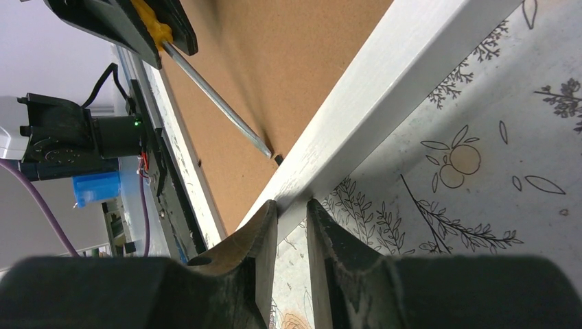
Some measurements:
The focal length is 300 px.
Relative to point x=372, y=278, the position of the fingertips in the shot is higher.
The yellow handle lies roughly 12.3 cm from the fingertips.
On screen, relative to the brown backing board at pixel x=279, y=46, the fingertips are lower.
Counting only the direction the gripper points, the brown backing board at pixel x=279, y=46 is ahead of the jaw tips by 4.8 cm.
